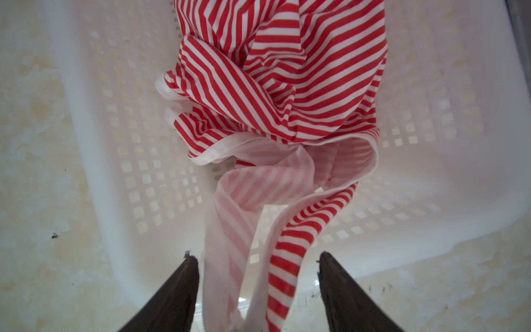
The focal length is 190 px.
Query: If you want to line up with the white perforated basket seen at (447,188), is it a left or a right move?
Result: Right.
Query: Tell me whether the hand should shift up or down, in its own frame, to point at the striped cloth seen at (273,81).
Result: Up.
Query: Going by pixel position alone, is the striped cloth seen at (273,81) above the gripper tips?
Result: Yes.
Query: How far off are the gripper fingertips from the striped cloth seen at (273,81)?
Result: 133 millimetres.
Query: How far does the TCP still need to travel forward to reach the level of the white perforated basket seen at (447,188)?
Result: 48 millimetres.
